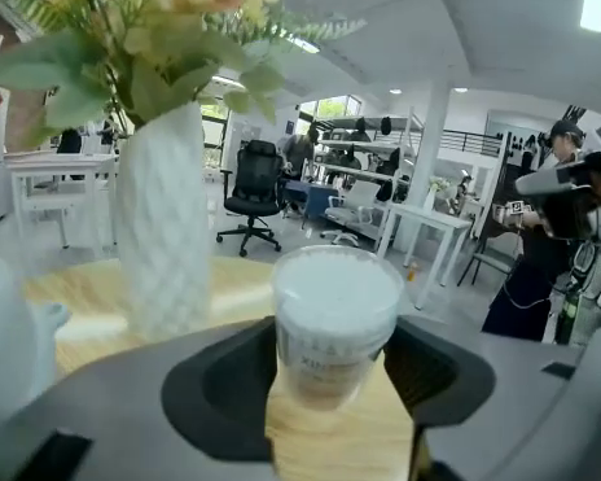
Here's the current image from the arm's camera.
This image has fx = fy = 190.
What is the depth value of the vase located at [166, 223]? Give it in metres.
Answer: 0.11 m.
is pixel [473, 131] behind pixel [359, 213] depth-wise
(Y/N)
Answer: Y.
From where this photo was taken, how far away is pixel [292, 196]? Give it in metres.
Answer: 3.07 m.
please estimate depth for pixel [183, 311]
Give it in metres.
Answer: 0.14 m.
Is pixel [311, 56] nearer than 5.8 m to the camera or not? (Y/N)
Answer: Y.
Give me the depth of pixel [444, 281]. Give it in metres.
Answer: 1.86 m.
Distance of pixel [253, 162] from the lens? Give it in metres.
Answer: 2.07 m.
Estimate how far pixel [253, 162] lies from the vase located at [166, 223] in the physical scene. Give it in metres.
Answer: 2.19 m.
